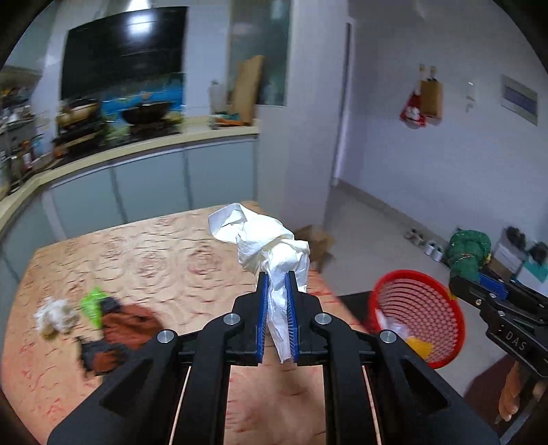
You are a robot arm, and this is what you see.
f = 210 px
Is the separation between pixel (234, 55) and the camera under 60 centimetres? no
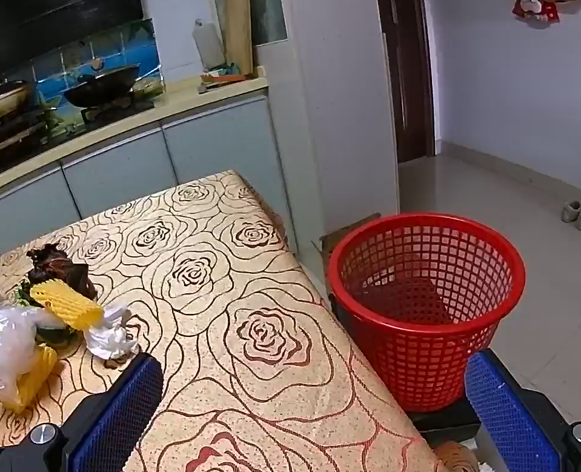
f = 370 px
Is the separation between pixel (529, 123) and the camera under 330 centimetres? yes
